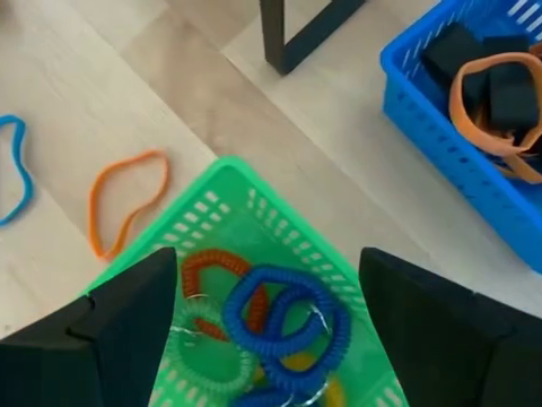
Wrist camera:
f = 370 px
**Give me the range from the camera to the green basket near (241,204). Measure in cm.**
20.5 centimeters.

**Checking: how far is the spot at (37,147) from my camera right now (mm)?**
223 millimeters.

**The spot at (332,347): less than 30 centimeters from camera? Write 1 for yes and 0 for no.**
1

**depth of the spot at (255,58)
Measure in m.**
0.230 meters.

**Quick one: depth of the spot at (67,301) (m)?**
0.211 meters.

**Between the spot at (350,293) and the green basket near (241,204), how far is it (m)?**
0.074 meters.

